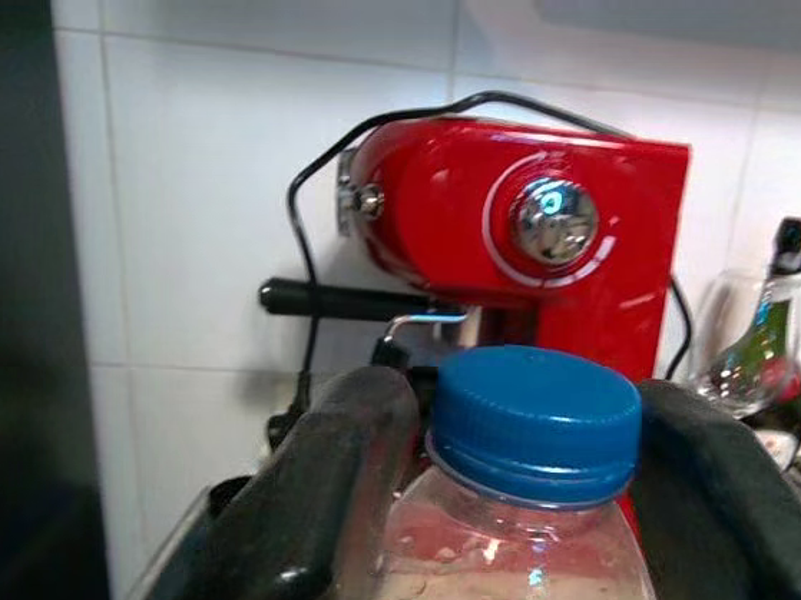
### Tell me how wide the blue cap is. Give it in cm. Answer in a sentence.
The real width of the blue cap is roughly 3.0 centimeters.

